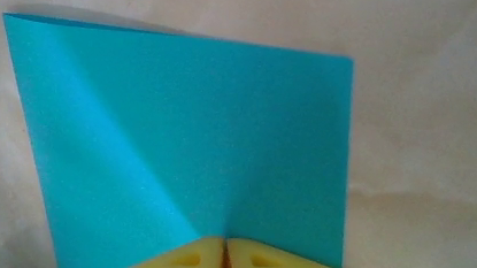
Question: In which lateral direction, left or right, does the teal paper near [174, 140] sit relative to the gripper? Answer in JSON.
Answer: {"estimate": "left"}

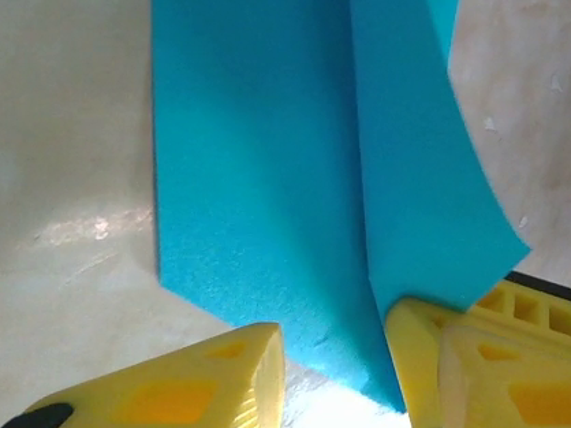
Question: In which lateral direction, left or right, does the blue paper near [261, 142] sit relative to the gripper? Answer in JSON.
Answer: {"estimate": "left"}

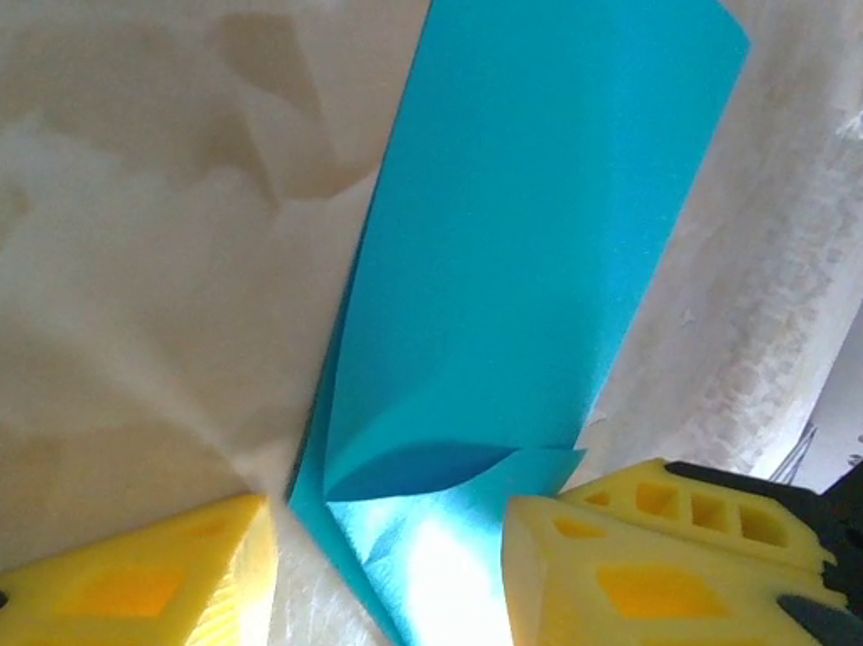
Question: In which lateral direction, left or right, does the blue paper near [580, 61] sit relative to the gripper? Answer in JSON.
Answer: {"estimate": "right"}

